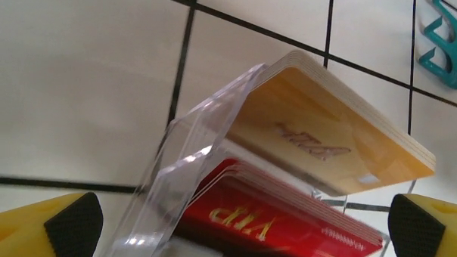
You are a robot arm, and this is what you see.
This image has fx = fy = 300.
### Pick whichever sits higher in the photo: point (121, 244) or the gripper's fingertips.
The gripper's fingertips are higher in the photo.

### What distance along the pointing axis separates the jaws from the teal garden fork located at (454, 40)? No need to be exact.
0.21 m more.

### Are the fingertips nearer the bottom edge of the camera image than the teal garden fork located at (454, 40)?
Yes.

